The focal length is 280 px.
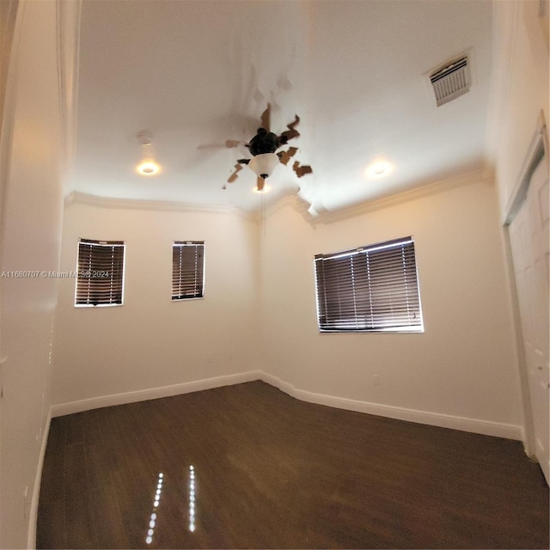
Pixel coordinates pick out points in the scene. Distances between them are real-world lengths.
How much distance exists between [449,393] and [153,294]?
419 cm

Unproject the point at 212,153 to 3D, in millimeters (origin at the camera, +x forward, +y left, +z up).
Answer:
(2992, 674, 1315)

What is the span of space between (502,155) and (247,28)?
2270 millimetres

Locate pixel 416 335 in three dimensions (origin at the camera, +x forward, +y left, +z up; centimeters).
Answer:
(334, -170, -73)

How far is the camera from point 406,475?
2201mm

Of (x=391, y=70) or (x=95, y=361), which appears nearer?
(x=391, y=70)

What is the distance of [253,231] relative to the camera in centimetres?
531

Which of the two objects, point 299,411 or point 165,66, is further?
point 299,411

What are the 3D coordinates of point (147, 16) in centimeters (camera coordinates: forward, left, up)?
(157, 72, 147)

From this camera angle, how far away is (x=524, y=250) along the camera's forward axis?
2111 millimetres

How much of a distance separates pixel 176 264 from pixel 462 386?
4.27 metres

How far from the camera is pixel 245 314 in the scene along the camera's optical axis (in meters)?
5.08

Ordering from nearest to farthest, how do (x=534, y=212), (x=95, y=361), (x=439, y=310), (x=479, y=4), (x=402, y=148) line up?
(x=479, y=4), (x=534, y=212), (x=402, y=148), (x=439, y=310), (x=95, y=361)

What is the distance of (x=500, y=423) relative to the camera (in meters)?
2.79

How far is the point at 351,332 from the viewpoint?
3824 millimetres

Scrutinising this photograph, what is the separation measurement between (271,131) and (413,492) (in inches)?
124

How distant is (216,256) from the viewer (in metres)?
4.95

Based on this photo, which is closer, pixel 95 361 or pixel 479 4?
pixel 479 4

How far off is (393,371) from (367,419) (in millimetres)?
660

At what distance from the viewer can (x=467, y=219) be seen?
10.1 ft

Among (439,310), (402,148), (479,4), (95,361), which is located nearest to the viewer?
(479,4)

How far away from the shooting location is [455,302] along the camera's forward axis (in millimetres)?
3105

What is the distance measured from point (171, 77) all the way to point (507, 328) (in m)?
3.76
